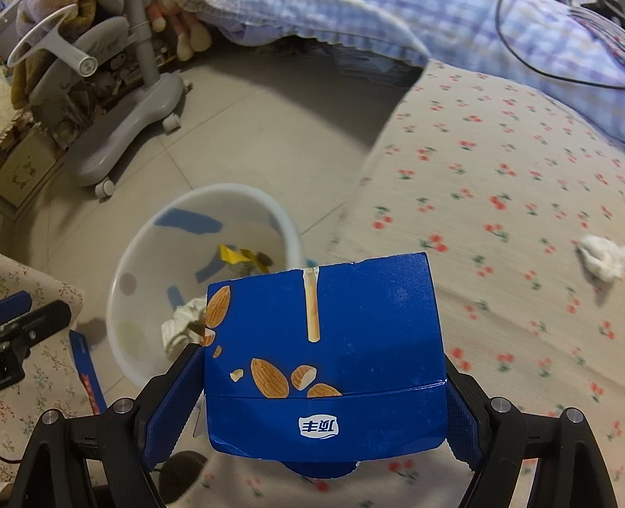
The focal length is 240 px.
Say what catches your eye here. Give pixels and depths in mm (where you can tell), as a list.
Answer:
- crumpled tissue [602,258]
- blue almond carton [352,321]: 86 mm
- bin [219,190]: 217 mm

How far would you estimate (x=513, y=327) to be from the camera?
119 millimetres

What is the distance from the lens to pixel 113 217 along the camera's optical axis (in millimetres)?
697

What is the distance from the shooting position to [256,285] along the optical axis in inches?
3.83

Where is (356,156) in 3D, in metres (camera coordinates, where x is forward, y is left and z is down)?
(0.634, -0.111, -0.264)

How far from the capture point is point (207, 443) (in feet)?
1.279

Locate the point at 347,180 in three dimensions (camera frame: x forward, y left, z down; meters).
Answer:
(0.603, -0.081, -0.188)

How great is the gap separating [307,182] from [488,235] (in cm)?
51.5

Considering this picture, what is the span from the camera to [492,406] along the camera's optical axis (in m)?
0.062

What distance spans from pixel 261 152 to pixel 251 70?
0.668m

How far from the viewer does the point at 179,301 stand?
11.52 inches

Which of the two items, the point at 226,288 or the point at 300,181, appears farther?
the point at 300,181

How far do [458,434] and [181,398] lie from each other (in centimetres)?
9.2

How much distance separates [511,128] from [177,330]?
383 mm

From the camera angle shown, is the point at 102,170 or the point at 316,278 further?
the point at 102,170

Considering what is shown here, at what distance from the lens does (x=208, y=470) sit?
11.7 cm

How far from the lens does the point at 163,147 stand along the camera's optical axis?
814mm

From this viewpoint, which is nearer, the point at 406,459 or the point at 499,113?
the point at 406,459
